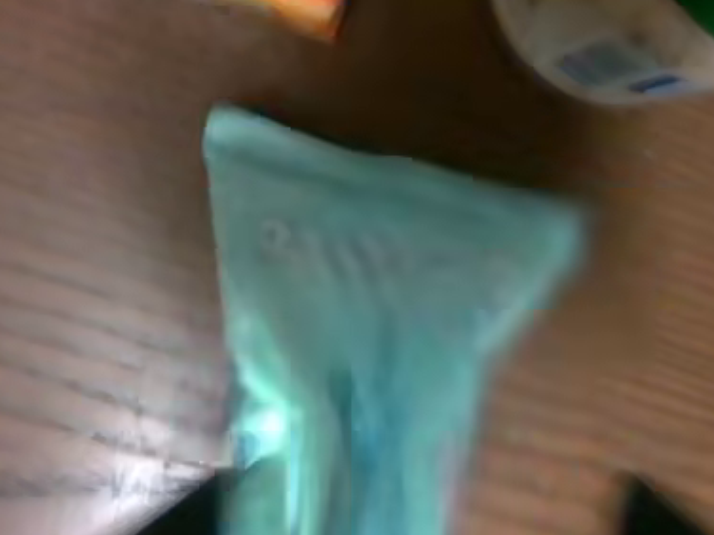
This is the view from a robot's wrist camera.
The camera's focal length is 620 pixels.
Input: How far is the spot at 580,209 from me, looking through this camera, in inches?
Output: 6.3in
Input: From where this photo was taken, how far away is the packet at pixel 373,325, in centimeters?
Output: 15.7cm
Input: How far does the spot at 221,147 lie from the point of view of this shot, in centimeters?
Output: 14.6cm
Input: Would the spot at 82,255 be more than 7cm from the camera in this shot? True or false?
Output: True
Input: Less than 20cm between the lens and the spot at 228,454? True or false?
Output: True
